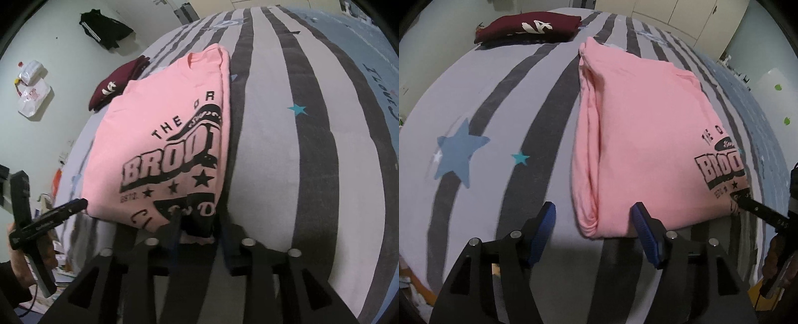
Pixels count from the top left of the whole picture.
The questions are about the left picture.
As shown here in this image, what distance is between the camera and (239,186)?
0.121 metres

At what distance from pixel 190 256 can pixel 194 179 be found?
0.063 m

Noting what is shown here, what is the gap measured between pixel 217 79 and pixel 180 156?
0.119 metres

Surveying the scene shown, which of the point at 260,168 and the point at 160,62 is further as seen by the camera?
the point at 160,62

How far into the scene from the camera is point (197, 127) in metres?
0.141

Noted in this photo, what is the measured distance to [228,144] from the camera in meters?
0.138

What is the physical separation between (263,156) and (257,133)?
0.085 feet

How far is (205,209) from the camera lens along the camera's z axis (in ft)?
0.342

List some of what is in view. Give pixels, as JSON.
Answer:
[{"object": "white plastic bag", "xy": [32, 97]}, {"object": "black garment", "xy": [104, 27]}]

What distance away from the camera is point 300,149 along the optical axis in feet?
0.356

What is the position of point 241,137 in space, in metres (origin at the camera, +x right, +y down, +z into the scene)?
(0.039, -0.032, 0.140)

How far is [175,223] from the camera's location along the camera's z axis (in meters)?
0.093

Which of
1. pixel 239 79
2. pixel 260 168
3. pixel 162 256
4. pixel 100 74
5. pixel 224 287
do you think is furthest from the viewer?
pixel 100 74

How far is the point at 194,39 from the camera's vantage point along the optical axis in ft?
1.275

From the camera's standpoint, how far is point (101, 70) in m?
1.446

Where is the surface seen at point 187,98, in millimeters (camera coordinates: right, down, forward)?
(-16, -96, 189)

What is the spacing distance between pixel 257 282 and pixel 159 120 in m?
0.196

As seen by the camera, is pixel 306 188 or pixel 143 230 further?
pixel 143 230
